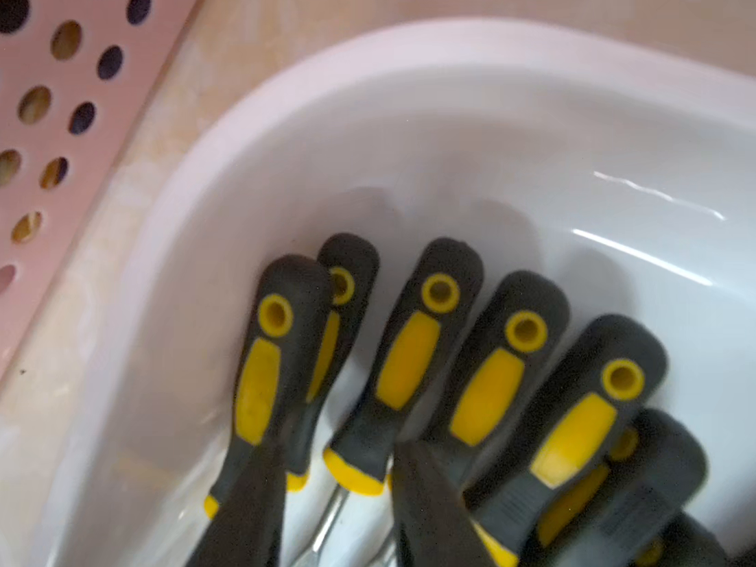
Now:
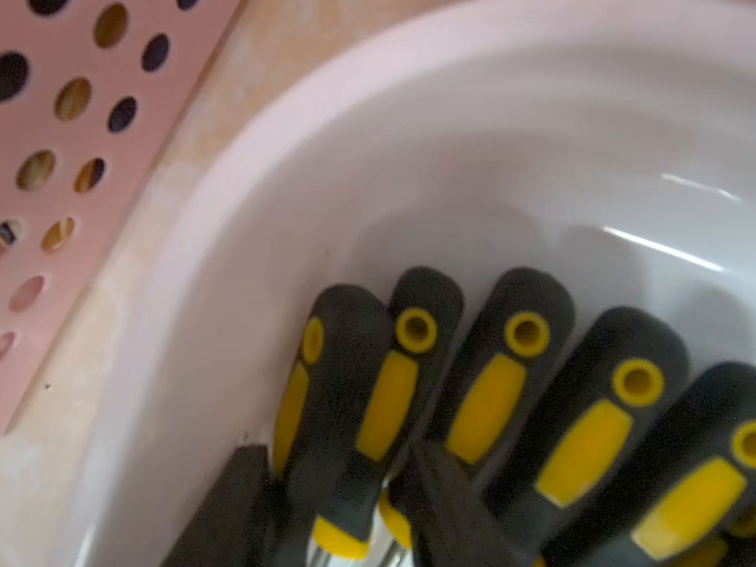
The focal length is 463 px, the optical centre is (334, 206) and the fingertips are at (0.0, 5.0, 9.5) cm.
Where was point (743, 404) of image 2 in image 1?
[610, 345]
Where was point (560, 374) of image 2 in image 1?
[473, 329]
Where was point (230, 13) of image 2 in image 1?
[180, 25]
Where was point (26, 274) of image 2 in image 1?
out of view
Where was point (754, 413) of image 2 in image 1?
[619, 352]
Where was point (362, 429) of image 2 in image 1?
[310, 384]
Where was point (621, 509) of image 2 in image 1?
[525, 447]
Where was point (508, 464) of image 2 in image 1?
[433, 416]
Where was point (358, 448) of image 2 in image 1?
[306, 400]
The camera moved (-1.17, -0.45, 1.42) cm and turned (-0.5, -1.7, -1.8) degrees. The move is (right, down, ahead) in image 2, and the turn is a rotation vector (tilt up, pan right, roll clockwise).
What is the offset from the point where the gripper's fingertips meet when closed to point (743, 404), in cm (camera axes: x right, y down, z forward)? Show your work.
Match in image 1: (610, 345)
Lens distortion: small
Corrected for the turn = (610, 345) rotated by (0.5, 1.7, 1.8) degrees = (624, 352)
Disparity in x = 624 - 743 = -119 px
Pixels from centre = 624 - 334 = 290 px
Depth = (focal length * move right - pixels from centre * move ahead) / disparity = (463 * (-1.17) - 290 * 1.42) / (-119) = (-541.71 - 411.8) / (-119) = -953.51 / (-119) = 8.0 cm
Right of the camera ~ 7.1 cm
Down from the camera ~ 3.2 cm
Offset = (right, down, depth) - fingertips = (7.1, 3.2, 8.0) - (0.0, 5.0, 9.5) = (7.1, -1.8, -1.5) cm
Is that point where the fingertips would close? no
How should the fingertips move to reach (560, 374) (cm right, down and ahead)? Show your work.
Match in image 1: (473, 329)
Lens distortion: small
Corrected for the turn = (473, 329) rotated by (0.5, 1.7, 1.8) degrees = (484, 330)
Disparity in x = 484 - 560 = -76 px
Pixels from centre = 484 - 334 = 150 px
Depth = (focal length * move right - pixels from centre * move ahead) / disparity = (463 * (-1.17) - 150 * 1.42) / (-76) = (-541.71 - 213) / (-76) = -754.71 / (-76) = 9.9 cm
Right of the camera ~ 4.8 cm
Down from the camera ~ 3.4 cm
Offset = (right, down, depth) - fingertips = (4.8, 3.4, 9.9) - (0.0, 5.0, 9.5) = (4.8, -1.6, 0.4) cm
Is that point where the fingertips would close? maybe
